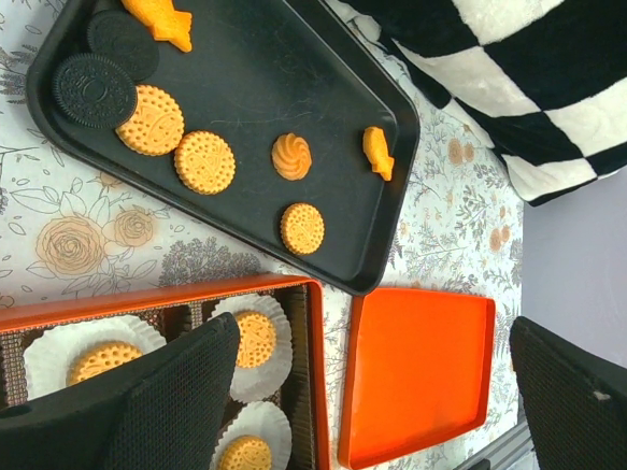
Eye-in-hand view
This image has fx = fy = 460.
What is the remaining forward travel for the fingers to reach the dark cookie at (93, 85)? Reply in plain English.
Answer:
About 18.8 cm along the axis.
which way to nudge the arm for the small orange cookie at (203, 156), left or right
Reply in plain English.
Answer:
It's left for the small orange cookie at (203, 156).
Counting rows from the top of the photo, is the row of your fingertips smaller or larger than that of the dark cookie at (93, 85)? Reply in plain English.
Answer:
The row number is larger for the fingertips.
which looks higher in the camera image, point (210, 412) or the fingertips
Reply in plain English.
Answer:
In the camera image, the fingertips appear higher than point (210, 412).
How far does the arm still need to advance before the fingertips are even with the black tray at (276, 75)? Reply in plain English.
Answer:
Close to 31.7 cm.
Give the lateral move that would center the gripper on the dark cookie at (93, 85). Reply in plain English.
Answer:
Looks like 17.9 cm to the left.
